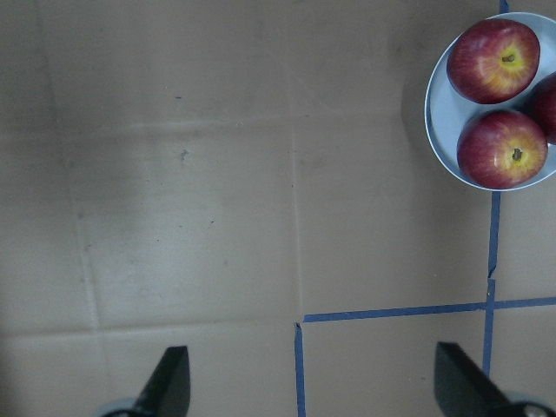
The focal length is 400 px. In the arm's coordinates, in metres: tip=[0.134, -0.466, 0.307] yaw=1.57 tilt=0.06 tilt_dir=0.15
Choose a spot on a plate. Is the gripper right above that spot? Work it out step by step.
Plate: at (448, 110)
Spot straight below the gripper: (289, 219)
Gap right in the image ≈ 0.174 m
Gap up in the image ≈ 0.119 m
Image right, in the arm's axes = (cos(yaw), sin(yaw)) = (cos(1.57), sin(1.57)) = (0.001, 1.000)
Image up, in the arm's axes = (-sin(yaw), cos(yaw)) = (-1.000, 0.001)
Move = gap right × image right + gap up × image up = 0.174 × (0.001, 1.000) + 0.119 × (-1.000, 0.001) = (-0.119, 0.174) m
Target = tip + move = (0.134, -0.466) + (-0.119, 0.174) = (0.015, -0.292) m
Distance to move = √((-0.119)² + 0.174²) = 0.211 m
Lined up (within 0.02 m)? 0.211 ≥ 0.02, so no
